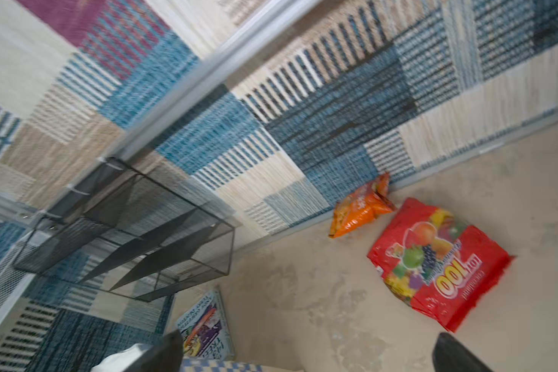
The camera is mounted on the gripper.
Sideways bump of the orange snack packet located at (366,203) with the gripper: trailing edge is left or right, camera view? left
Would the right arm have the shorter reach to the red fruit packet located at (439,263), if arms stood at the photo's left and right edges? yes
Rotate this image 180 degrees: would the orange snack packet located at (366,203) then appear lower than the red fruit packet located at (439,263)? yes
